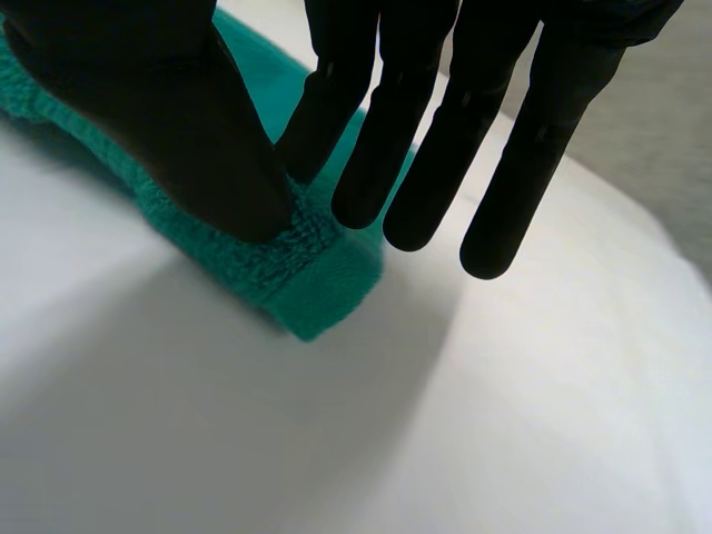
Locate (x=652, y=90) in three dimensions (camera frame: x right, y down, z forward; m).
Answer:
(0.372, -0.214, 0.538)

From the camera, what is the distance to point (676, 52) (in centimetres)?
51.3

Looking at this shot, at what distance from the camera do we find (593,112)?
57.4 centimetres

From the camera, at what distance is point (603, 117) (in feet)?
1.871

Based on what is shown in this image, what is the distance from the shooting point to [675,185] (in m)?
0.573

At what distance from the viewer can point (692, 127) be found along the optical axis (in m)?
0.538

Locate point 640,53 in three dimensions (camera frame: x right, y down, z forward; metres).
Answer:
(0.349, -0.254, 0.526)

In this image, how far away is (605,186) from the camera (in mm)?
603

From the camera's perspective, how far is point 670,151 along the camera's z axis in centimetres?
55.9

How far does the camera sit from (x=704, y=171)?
1.821ft

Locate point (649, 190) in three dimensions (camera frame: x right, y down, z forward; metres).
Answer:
(0.402, -0.098, 0.588)

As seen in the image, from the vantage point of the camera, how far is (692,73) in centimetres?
51.6
